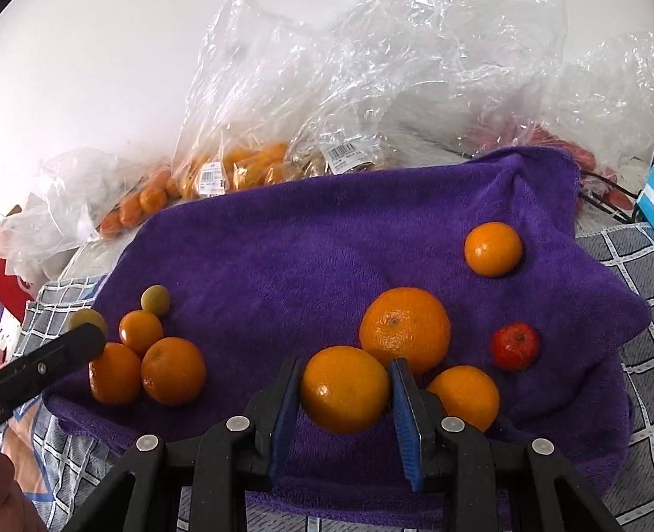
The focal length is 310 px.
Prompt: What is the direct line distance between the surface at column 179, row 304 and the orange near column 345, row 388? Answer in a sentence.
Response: I'd say 16.7 cm.

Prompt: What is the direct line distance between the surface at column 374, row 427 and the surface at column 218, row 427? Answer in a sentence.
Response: I'd say 7.7 cm.

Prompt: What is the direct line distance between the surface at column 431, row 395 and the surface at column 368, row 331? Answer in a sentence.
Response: I'd say 4.9 cm.

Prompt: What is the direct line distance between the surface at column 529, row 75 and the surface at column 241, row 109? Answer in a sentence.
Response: I'd say 27.6 cm.

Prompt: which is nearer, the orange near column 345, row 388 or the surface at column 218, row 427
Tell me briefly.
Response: The surface at column 218, row 427, I think.

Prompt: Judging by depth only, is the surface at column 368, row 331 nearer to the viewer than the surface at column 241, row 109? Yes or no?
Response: Yes.

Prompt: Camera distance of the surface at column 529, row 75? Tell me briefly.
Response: Depth: 14.5 cm.

